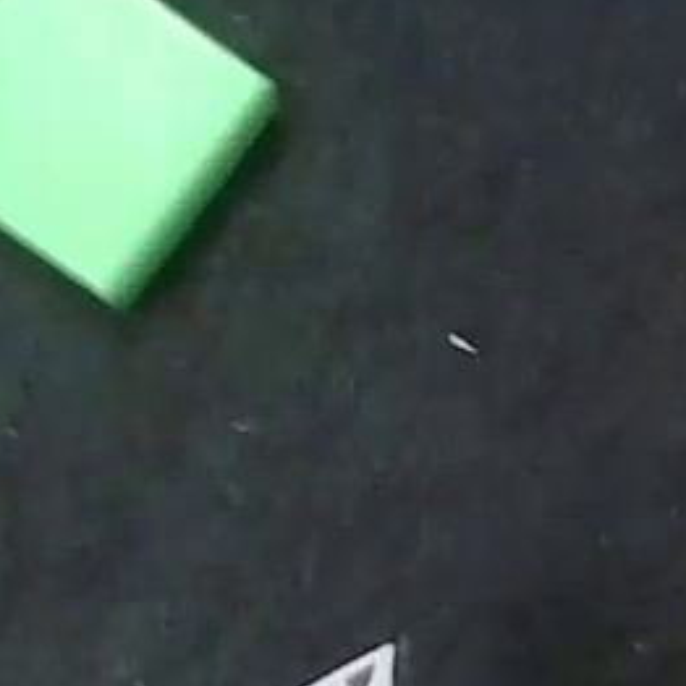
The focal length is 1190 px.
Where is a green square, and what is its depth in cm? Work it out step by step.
Location: (77, 111)
Edges: (2, 232), (164, 4)
Span in pixels = √((164 - 2)² + (232 - 4)²) = 280 px
Real span ≈ 3.7 cm
Distance = focal length × real span / span in pixels = 1190 × 3.7 / 280 = 15.7 cm
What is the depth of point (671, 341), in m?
0.167
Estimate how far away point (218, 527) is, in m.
0.160
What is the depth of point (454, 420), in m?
0.163
